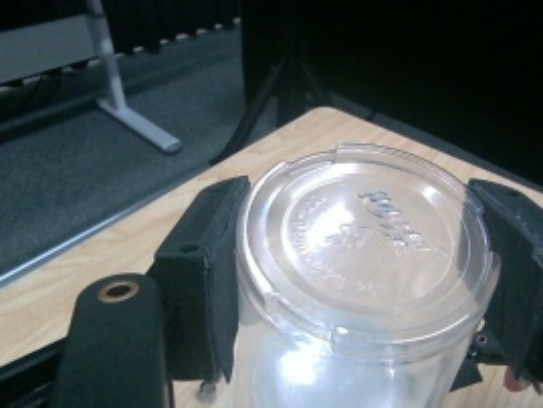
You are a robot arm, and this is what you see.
Prompt: Need the closer of pixel (118, 394) and pixel (346, 87) to the camera.
Response: pixel (118, 394)

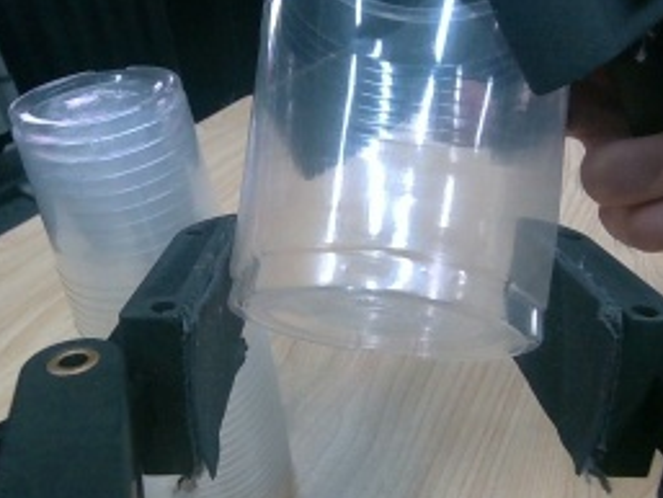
Prompt: Need the closer of pixel (318, 114) and pixel (217, 130) to the camera.
Response: pixel (318, 114)

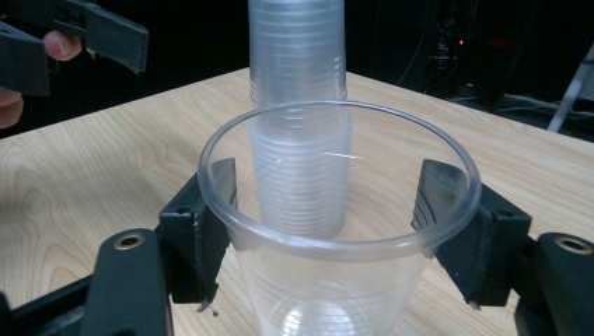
Prompt: Need the closer of pixel (51, 212) and pixel (416, 314) to the camera.
Response: pixel (416, 314)

